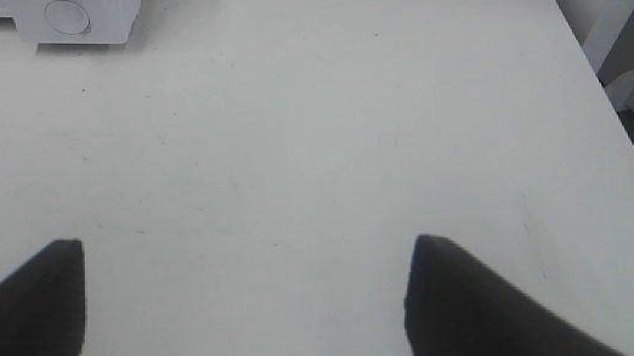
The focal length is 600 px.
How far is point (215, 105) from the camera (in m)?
0.50
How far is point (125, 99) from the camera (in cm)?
50.4
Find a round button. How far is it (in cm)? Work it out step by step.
Position in the image: (67, 16)
Opposite edges: (45, 17), (88, 17)
Size in the image = 88 - 45 = 43 px
Real size: about 3.5 cm
Depth = focal length * real size / size in the image = 600 * 3.5 / 43 = 48.8 cm
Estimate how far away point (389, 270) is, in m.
0.39
